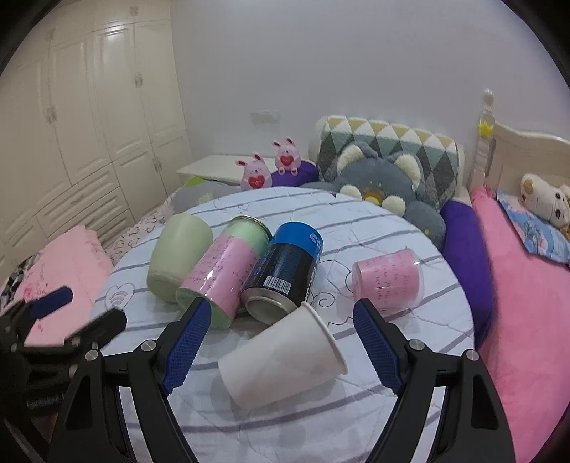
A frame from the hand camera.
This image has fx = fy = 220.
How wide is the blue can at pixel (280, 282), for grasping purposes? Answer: 2.3 in
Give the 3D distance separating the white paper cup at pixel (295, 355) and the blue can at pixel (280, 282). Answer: 2.9 in
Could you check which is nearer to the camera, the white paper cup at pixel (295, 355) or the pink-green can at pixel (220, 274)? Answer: the white paper cup
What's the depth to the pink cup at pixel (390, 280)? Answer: 7.7 in
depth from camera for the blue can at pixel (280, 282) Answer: 7.8 in
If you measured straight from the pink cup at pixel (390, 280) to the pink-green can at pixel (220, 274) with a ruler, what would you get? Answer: 6.6 in
